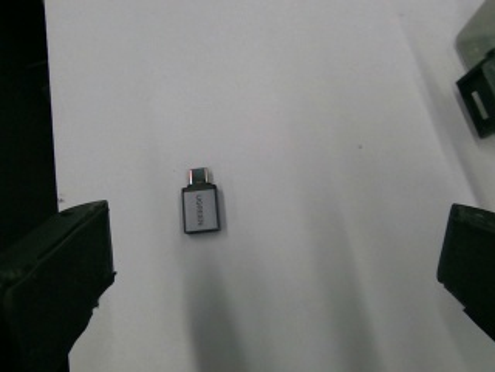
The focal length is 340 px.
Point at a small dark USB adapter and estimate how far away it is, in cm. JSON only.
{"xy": [198, 192], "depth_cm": 13.5}
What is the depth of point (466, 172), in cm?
14.0
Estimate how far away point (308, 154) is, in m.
0.145
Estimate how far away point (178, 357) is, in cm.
12.6
